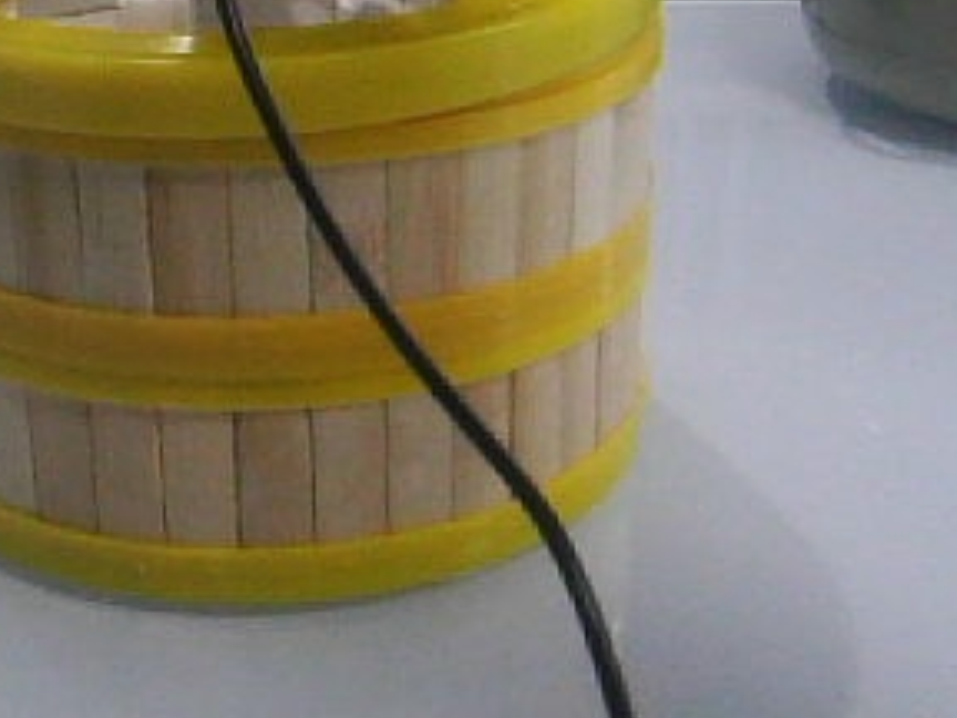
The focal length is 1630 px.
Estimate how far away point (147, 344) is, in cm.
37.4
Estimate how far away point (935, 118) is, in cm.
70.5
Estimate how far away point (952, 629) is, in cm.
39.8
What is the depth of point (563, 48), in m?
0.372
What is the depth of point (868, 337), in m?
0.546
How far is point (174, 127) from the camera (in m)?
0.349
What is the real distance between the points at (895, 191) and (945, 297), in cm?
12.0
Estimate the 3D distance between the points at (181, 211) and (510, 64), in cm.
8.0
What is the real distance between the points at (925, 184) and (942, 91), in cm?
4.1
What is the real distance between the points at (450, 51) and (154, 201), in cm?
7.3
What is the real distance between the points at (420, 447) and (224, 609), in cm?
6.3
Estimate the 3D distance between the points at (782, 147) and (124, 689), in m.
0.449
